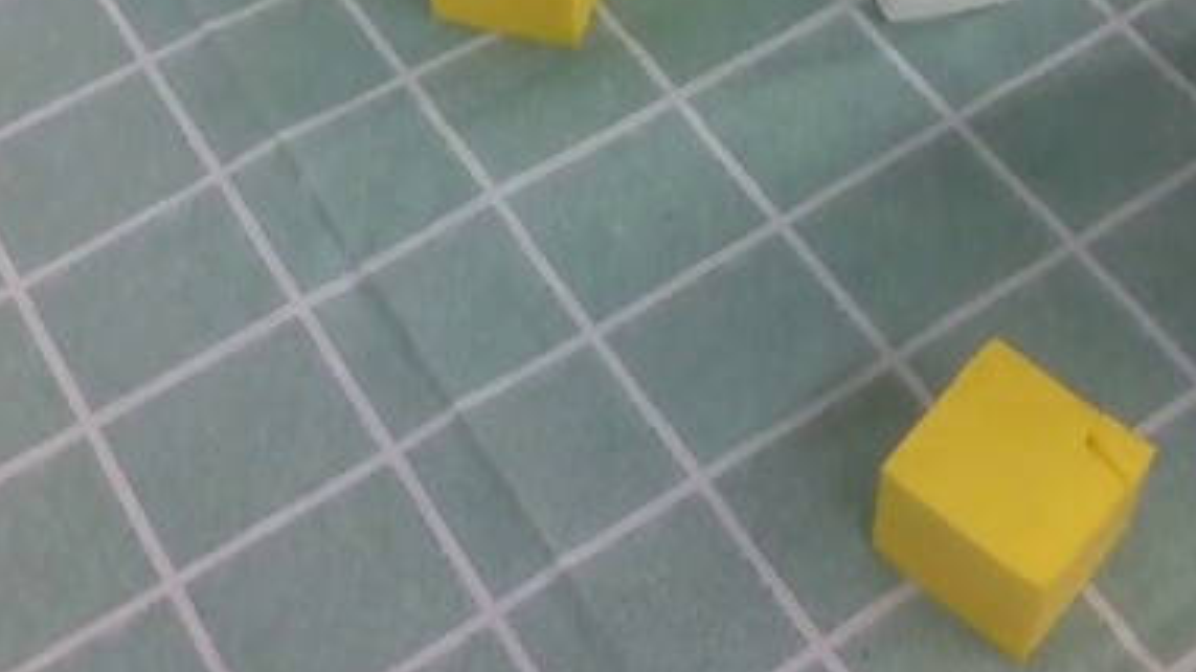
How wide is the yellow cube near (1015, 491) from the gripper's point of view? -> 4.2 centimetres
